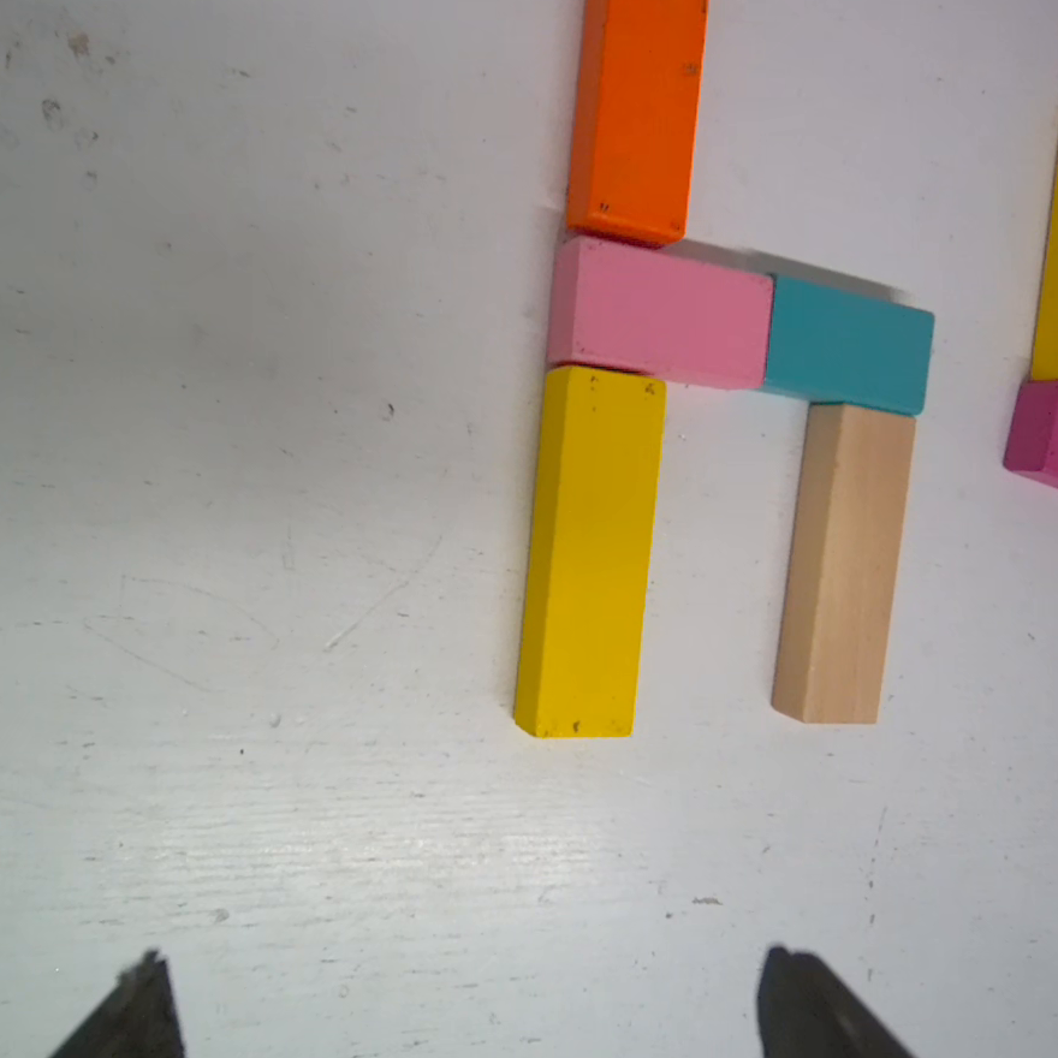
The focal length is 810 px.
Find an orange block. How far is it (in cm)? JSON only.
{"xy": [636, 65], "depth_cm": 19.8}
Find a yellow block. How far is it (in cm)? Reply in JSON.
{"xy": [605, 411], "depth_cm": 20.3}
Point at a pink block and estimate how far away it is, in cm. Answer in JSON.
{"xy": [660, 316], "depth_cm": 20.5}
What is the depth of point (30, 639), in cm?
17.7
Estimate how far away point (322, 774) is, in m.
0.20
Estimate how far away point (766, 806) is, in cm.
25.2
